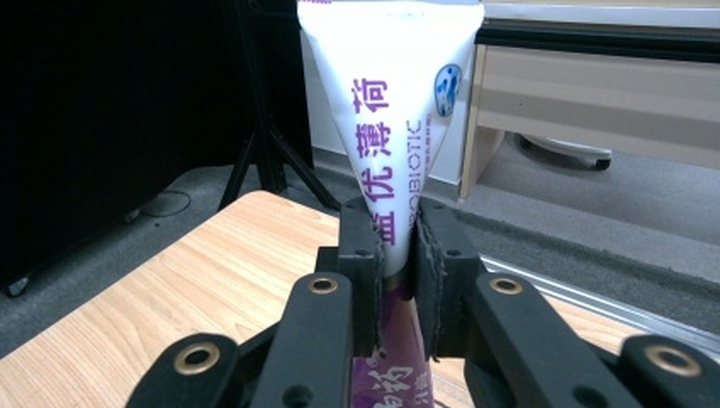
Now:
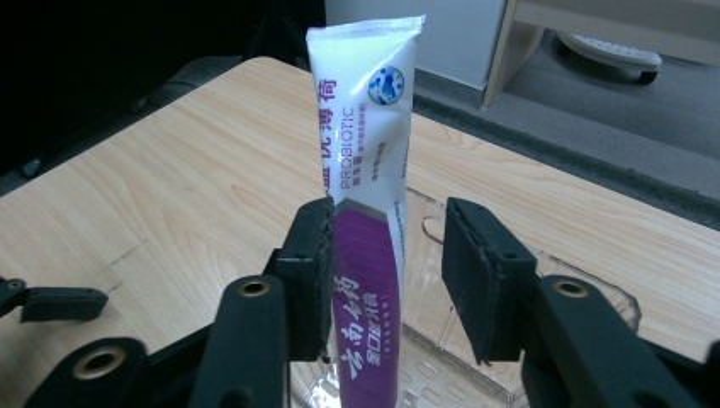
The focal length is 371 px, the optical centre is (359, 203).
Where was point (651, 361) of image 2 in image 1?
on the gripper
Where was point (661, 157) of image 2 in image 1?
[630, 237]
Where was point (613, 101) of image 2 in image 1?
[578, 186]
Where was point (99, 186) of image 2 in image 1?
[109, 332]
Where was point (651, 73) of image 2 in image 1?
[605, 161]
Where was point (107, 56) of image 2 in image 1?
[106, 175]
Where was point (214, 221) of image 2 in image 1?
hidden
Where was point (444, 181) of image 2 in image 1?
hidden
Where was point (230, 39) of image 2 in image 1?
[221, 151]
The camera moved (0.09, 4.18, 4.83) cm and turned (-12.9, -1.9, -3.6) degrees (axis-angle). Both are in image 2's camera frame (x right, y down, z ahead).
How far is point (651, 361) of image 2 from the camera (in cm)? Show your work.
Match in image 1: it moves with the camera, so can't triangulate
Depth: about 5.1 cm
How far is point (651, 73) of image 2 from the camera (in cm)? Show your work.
Match in image 1: (605, 161)
Lens distortion: small
Corrected for the turn = (605, 161) rotated by (12.9, 1.9, 3.6) degrees = (641, 88)
Shift in y = 88 - 73 = 15 px
Pixels from centre = 88 - 203 = -115 px
Depth = (focal length * move down - pixels from centre * move ahead) / shift = (371 * 4.18 - (-115) * 4.83) / 15 = (1550.78 - (-555.45)) / 15 = 2106.23 / 15 = 140.4 cm
